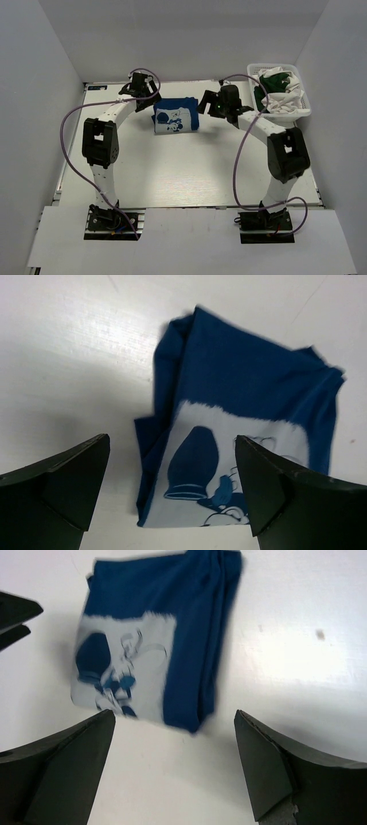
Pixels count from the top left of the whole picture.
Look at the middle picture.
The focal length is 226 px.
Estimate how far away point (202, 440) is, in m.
0.223
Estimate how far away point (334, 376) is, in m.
0.273
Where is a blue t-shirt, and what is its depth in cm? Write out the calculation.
Position in the image: (240, 389)
Edges: (218, 525), (250, 334)
Span in the image = sqrt((250 - 218)^2 + (525 - 334)^2) = 194 px
True span: about 20.5 cm
Depth = focal length * true span / span in the image = 226 * 20.5 / 194 = 23.9 cm
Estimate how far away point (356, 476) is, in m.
0.360
